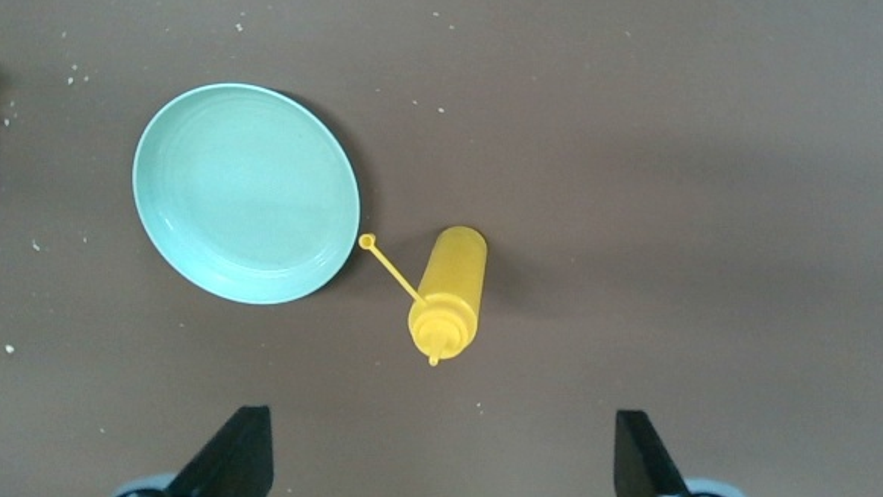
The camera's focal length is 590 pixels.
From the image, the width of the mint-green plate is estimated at 198 mm.
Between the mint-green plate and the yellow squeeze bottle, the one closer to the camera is the yellow squeeze bottle.
